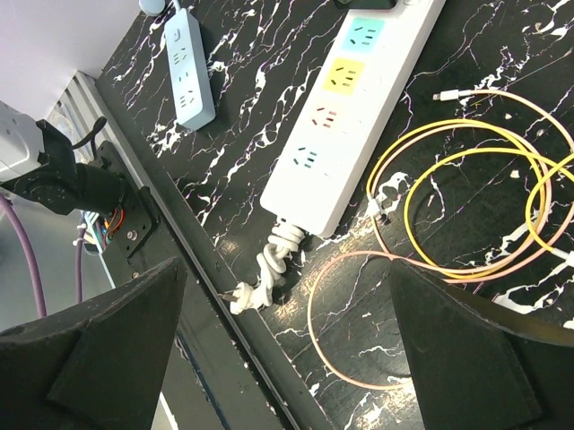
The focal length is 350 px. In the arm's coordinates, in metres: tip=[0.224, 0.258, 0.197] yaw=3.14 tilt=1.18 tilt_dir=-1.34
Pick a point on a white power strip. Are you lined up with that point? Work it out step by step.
White power strip: at (378, 47)
Going straight down, the gripper lands at: (393, 285)
Error right in the image ≈ 0.013 m (as if seen from straight overhead; perspective puts the point's pixel left of the landing spot)
Error up in the image ≈ 0.210 m
Image right, in the arm's axes = (cos(yaw), sin(yaw)) = (cos(3.14), sin(3.14)) = (-1.000, 0.002)
Image up, in the arm's axes = (-sin(yaw), cos(yaw)) = (-0.002, -1.000)
Move = error right × image right + error up × image up = 0.013 × (-1.000, 0.002) + 0.210 × (-0.002, -1.000) = (-0.013, -0.210) m
Target = tip + move = (0.224, 0.258) + (-0.013, -0.210) = (0.211, 0.048) m
Length of the move = √((-0.013)² + (-0.210)²) = 0.210 m
Lined up (within 0.02 m)? 0.210 ≥ 0.02, so no
